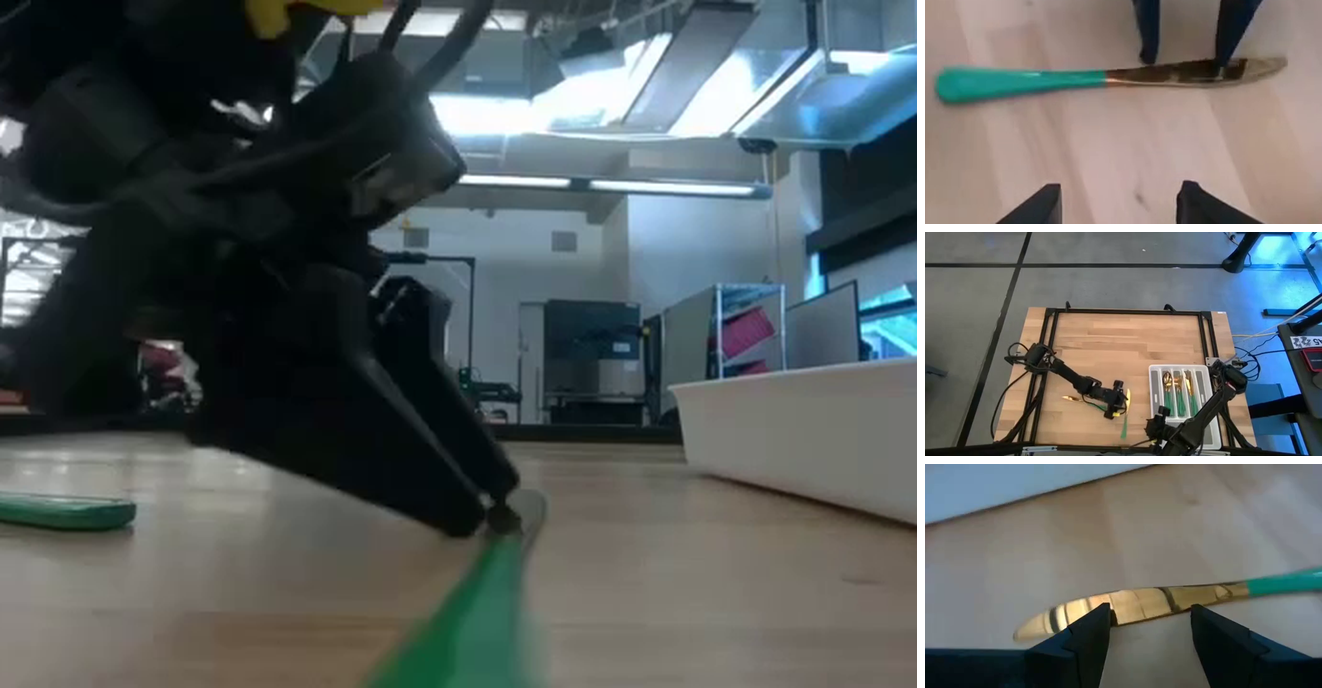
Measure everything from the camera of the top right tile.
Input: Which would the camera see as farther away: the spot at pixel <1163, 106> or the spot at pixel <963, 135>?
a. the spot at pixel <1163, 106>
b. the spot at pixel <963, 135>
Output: a.
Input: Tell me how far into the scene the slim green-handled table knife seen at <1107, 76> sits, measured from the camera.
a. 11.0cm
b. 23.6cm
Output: b.
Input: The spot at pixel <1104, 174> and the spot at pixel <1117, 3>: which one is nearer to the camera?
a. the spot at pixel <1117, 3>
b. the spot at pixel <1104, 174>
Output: b.
